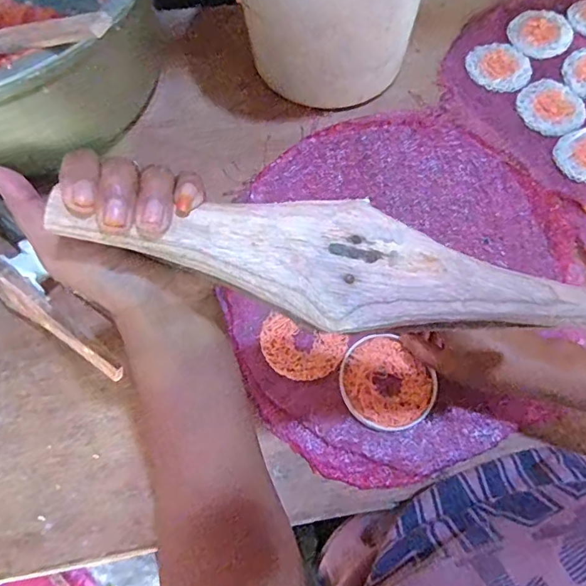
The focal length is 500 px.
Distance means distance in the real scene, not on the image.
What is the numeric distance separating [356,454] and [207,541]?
0.583 feet

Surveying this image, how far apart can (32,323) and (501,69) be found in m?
0.62

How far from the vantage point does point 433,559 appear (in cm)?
30.2

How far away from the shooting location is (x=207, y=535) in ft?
0.98

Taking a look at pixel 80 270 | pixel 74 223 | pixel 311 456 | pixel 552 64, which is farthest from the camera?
pixel 552 64

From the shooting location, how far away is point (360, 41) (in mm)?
487

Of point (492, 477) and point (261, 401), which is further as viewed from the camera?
point (261, 401)

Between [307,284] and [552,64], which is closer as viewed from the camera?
[307,284]

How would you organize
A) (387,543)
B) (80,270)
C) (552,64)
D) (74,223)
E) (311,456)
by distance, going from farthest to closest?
(552,64)
(311,456)
(387,543)
(80,270)
(74,223)

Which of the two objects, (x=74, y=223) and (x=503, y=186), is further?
(x=503, y=186)

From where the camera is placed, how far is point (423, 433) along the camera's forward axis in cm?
44.5

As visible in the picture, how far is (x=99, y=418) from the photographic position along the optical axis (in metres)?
0.47

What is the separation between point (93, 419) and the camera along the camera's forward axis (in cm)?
46.8

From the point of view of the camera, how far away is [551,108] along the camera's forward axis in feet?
1.91

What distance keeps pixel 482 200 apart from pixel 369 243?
341 millimetres

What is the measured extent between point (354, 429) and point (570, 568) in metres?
0.22

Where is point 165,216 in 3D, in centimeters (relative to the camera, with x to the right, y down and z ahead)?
(-6.0, -3.6, 23.6)

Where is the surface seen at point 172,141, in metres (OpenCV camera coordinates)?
(-0.139, -0.176, 0.571)

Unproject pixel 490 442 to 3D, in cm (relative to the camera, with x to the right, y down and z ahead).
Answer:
(17.3, 13.0, 43.8)

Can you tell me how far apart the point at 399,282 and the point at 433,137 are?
0.38 m

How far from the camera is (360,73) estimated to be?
54.2cm

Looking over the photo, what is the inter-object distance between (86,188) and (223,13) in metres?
0.53

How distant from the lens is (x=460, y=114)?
58.5 cm
